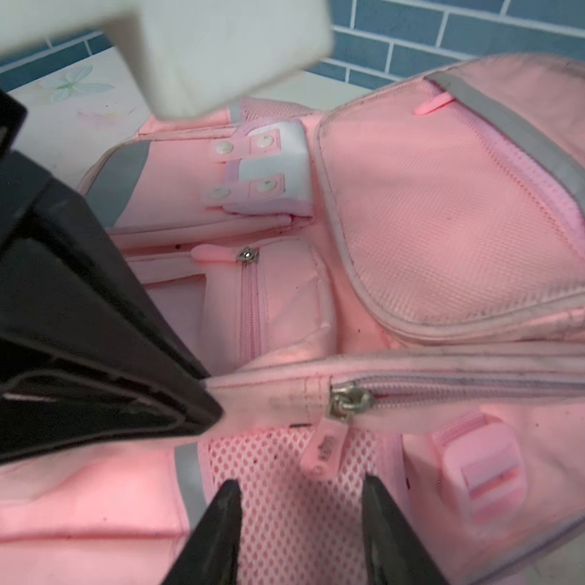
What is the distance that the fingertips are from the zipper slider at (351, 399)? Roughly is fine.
The zipper slider at (351, 399) is 3 centimeters away.

